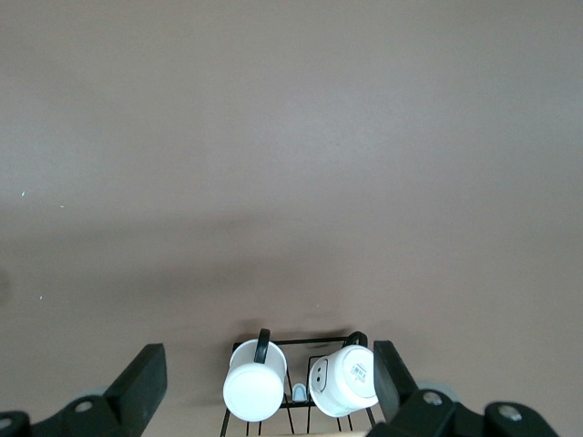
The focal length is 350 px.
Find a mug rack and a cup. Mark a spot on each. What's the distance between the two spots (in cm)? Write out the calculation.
Mug rack: pixel (357, 337), depth: about 57.6 cm
Cup: pixel (258, 368), depth: about 50.0 cm
Difference in the image plane: about 15.6 cm
Depth difference = 57.6 - 50.0 = 7.6 cm
Straight-line distance = sqrt(difference in the image plane^2 + depth difference^2) = sqrt(15.6^2 + 7.6^2) = 17.4 cm
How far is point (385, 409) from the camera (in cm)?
13.1
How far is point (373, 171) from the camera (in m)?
0.607
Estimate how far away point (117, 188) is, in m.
0.599
